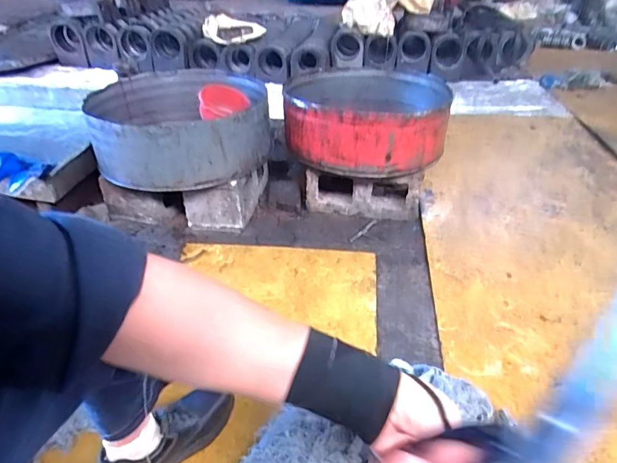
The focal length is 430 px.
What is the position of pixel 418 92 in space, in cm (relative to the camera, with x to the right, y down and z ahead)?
(41.0, -51.7, 158.4)

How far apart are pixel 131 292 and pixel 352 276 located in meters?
0.95

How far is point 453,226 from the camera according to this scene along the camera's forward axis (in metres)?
1.38

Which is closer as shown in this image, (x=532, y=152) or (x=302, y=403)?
(x=302, y=403)

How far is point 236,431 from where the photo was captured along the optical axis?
0.84 metres

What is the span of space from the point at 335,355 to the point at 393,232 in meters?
1.07

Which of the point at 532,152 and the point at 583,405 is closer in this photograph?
the point at 583,405

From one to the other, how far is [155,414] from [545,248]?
1.14m

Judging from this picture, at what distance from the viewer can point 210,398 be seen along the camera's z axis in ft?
2.71

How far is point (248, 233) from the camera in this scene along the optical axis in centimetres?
141.2

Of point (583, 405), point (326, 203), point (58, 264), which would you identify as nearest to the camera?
point (58, 264)

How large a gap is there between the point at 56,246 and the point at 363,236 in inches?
44.48

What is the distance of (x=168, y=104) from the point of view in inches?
64.09

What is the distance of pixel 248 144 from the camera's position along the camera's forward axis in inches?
53.51

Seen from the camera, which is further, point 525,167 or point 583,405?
point 525,167

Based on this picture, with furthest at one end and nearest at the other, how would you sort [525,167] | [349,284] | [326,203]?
[525,167] > [326,203] > [349,284]

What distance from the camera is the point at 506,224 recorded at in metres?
1.38

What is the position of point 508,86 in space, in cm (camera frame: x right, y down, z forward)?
(121.2, -87.8, 255.4)

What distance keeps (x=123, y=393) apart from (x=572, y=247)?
1.26 meters

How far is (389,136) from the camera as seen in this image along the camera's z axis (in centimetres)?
123.3

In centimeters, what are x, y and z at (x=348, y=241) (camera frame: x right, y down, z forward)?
(12.9, 3.2, 134.9)

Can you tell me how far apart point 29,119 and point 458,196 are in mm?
1787

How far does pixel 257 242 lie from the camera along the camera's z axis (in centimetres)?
139.7
